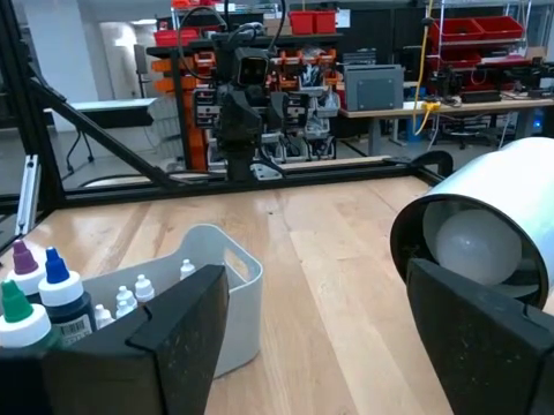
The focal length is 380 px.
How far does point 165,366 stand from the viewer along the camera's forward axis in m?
0.061

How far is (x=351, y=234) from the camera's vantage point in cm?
54.3

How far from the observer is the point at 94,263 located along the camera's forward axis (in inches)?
19.55

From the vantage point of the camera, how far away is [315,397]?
27.8 centimetres

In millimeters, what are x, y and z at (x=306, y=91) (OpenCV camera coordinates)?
(158, -617, 1986)

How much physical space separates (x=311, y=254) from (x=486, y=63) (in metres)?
2.784

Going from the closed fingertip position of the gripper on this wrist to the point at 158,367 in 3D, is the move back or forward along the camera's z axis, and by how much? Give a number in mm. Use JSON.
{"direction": "back", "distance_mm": 50}

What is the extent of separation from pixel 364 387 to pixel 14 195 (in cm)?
69.4

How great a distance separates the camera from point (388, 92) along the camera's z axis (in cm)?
205.8

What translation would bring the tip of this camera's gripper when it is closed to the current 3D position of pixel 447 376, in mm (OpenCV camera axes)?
(27, 20, -24)

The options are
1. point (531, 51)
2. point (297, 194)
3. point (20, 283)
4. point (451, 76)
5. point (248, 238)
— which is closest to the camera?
point (20, 283)

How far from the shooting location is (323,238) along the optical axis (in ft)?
1.768

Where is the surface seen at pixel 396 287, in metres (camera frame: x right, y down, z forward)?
(0.133, 0.089, 0.413)

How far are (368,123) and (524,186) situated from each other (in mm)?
2278

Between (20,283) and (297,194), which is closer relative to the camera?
(20,283)

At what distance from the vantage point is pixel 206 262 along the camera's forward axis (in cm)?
39.6

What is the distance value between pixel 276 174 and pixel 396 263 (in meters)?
0.490

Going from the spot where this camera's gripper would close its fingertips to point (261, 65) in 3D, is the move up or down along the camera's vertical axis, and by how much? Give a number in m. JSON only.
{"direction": "up", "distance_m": 0.234}

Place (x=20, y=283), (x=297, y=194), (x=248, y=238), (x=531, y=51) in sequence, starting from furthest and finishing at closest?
(x=531, y=51) > (x=297, y=194) > (x=248, y=238) > (x=20, y=283)

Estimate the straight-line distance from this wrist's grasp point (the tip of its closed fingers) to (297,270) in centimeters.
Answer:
35.4

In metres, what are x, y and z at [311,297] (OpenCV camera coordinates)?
(0.037, 0.098, 0.401)

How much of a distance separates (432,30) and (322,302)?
3215mm

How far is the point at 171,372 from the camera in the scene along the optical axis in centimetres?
6.4

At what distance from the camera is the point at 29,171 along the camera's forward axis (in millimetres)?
603

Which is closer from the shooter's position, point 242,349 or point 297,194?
point 242,349

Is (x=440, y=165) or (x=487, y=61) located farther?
(x=487, y=61)

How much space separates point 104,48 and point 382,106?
3.269m
